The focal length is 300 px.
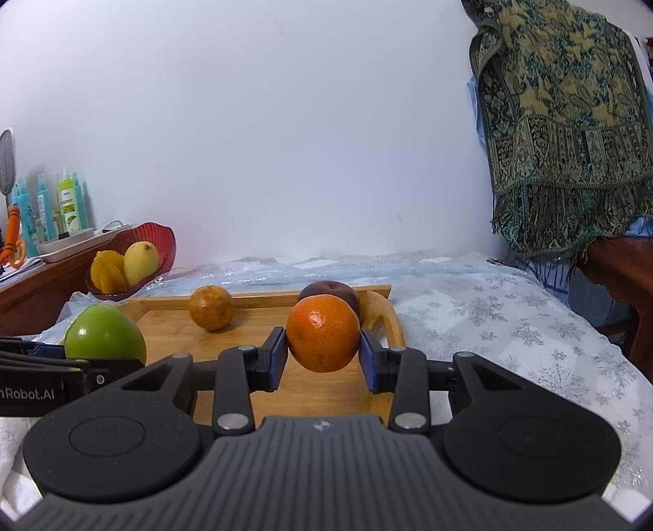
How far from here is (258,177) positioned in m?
0.674

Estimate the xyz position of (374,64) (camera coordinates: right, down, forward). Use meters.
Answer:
(0.114, -0.435, 0.568)

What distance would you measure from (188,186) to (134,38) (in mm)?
525

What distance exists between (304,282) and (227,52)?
1.917 feet

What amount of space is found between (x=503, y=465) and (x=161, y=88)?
0.891 meters

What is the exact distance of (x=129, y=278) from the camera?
473 mm

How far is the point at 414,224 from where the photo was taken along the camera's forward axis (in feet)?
2.187

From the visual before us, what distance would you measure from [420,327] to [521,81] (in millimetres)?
550

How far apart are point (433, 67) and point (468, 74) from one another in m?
0.085

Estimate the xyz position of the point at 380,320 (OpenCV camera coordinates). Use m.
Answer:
(0.054, 0.056, 0.279)

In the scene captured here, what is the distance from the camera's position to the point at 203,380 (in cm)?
8.7

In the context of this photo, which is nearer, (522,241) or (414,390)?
(414,390)

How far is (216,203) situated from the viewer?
703 millimetres

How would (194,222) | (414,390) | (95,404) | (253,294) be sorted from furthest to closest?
(194,222)
(253,294)
(414,390)
(95,404)

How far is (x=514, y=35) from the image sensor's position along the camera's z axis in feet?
1.390

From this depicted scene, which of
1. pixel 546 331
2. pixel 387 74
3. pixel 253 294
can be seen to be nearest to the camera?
pixel 546 331

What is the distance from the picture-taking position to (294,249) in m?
0.716

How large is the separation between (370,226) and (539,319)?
44.6 centimetres

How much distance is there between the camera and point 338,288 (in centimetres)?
29.8

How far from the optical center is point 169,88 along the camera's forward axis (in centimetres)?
62.2

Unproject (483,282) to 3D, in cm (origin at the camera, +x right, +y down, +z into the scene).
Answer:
(23.9, 3.2, 41.1)

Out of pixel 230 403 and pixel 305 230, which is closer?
pixel 230 403

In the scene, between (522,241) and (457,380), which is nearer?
(457,380)
